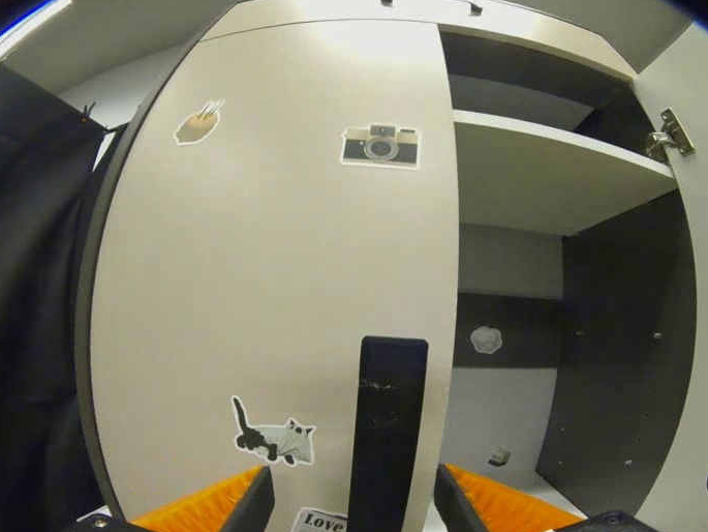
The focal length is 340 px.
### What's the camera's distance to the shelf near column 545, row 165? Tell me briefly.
About 263mm.

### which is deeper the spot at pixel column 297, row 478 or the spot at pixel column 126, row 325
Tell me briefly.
That would be the spot at pixel column 126, row 325.

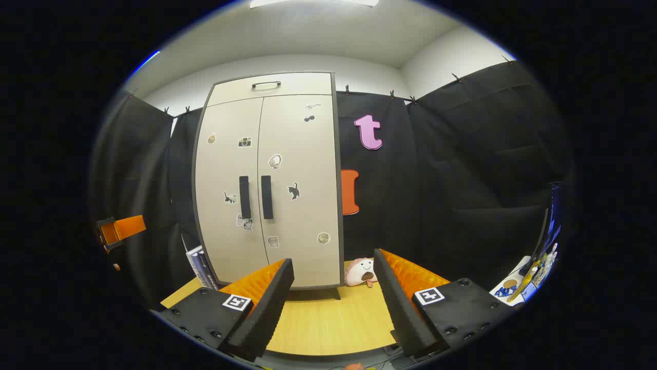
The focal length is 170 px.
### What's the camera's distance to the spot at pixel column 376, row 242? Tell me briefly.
About 1027mm.

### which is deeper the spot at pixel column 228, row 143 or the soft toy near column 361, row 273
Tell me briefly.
That would be the soft toy near column 361, row 273.

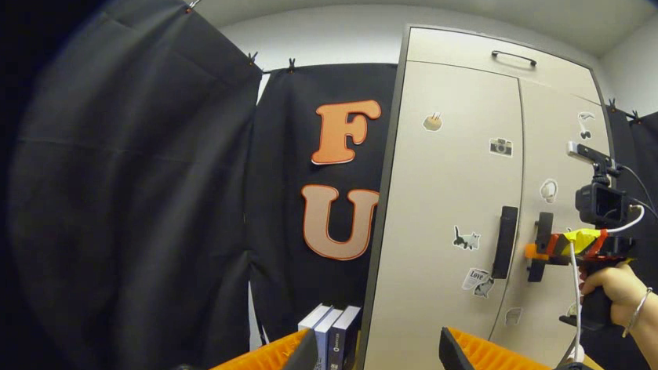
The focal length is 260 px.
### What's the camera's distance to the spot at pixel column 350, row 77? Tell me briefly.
About 1054mm.

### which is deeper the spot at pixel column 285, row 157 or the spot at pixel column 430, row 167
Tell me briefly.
That would be the spot at pixel column 285, row 157.

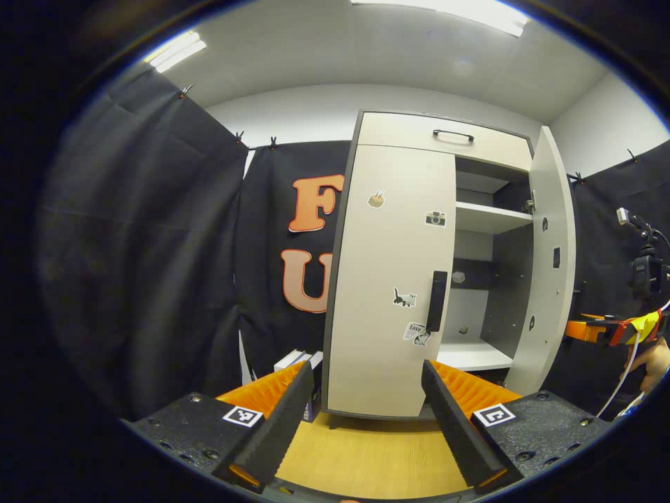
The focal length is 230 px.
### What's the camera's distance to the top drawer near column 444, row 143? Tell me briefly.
About 473mm.

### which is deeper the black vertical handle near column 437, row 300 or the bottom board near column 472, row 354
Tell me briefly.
That would be the bottom board.

